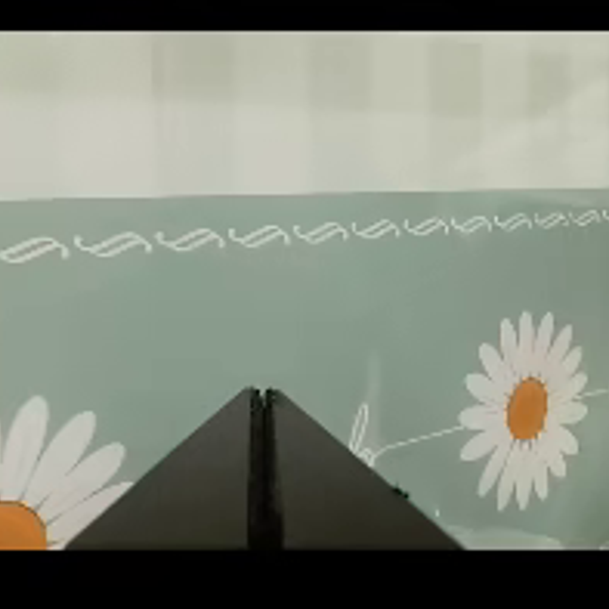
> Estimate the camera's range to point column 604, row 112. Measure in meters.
around 0.47 m
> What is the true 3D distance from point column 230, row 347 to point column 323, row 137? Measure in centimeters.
around 11 cm
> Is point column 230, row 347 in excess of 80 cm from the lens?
no
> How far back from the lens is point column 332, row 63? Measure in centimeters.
around 35 cm
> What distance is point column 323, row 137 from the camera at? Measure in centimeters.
around 35 cm
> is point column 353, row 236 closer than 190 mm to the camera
no
